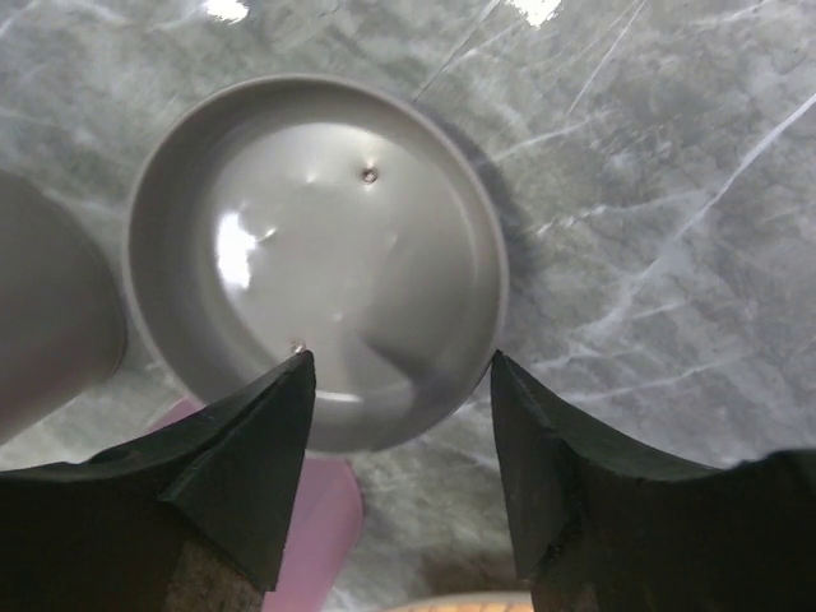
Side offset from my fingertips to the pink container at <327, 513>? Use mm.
left 30mm
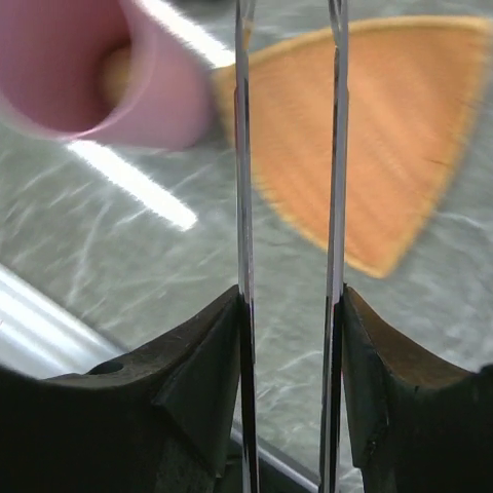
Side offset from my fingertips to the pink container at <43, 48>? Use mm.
left 183mm
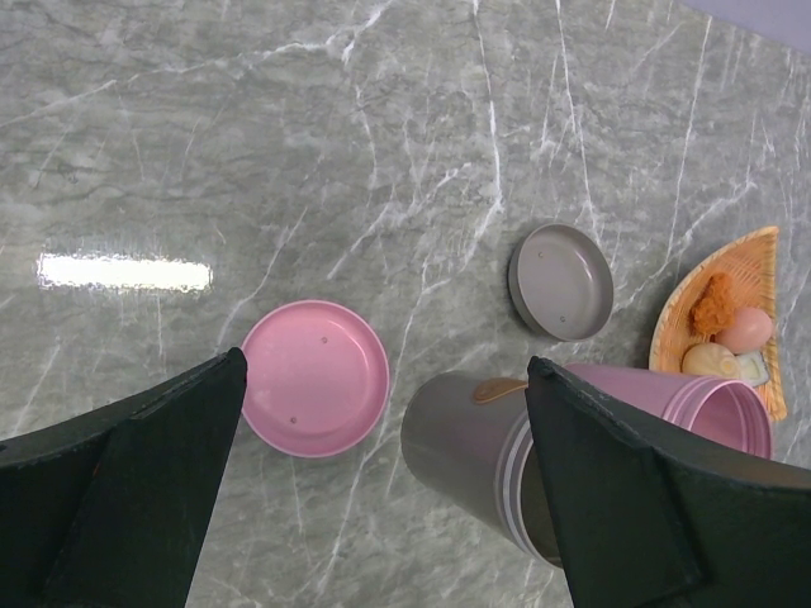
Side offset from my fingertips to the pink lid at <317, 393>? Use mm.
left 61mm
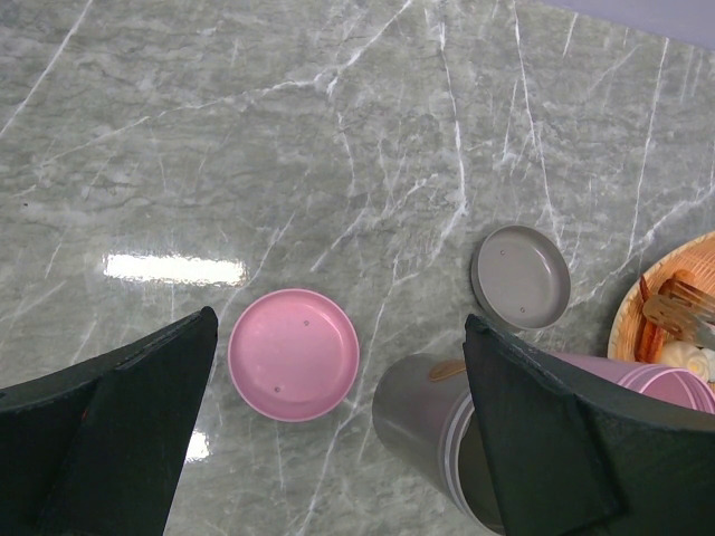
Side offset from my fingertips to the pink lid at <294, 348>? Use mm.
left 51mm
